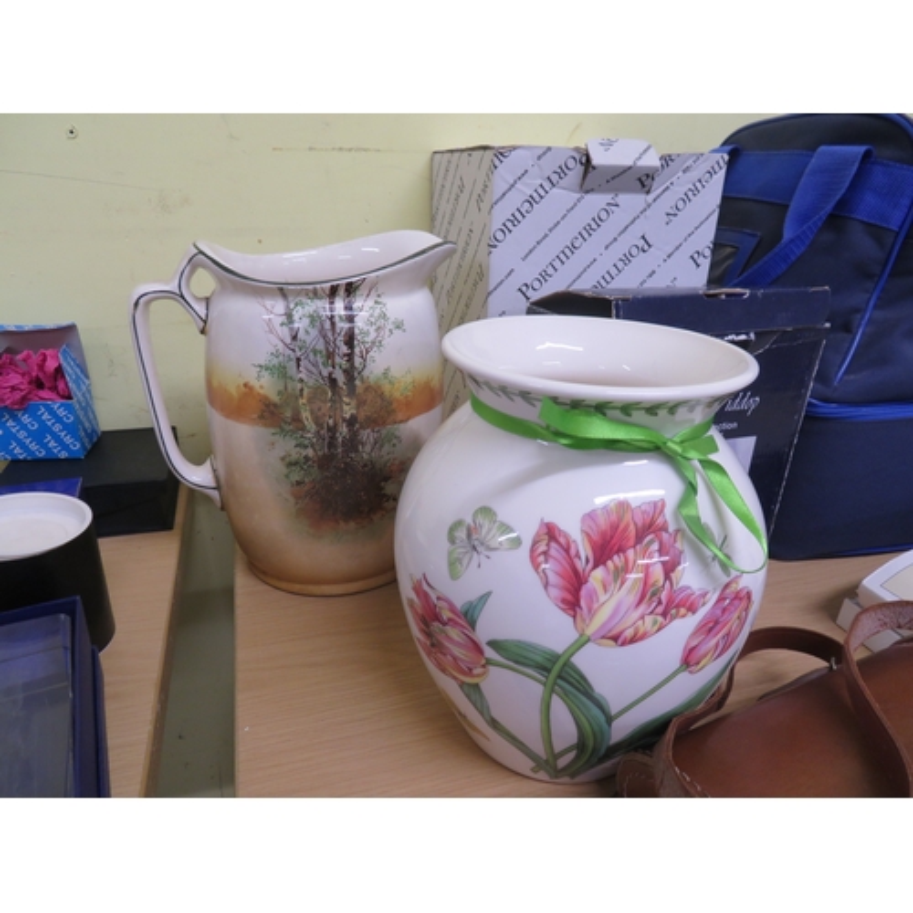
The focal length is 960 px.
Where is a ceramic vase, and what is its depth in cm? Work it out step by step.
Position in the image: (581, 539)
Edge pixels: (552, 780), (607, 320)
Apparent size = √((607 − 552)² + (780 − 320)²) = 463 px
Physical size ≈ 26.0 cm
Distance from the camera = focal length × physical size / apparent size = 960 × 26.0 / 463 = 53.9 cm
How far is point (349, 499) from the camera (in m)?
0.72
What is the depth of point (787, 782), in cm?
54.8
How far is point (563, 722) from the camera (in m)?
0.56
